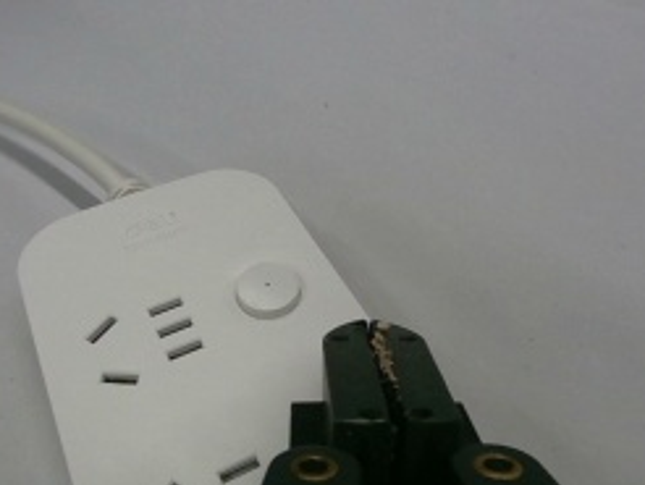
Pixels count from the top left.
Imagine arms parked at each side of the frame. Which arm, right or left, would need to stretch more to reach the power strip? Right.
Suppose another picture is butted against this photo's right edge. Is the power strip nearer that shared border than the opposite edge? No.
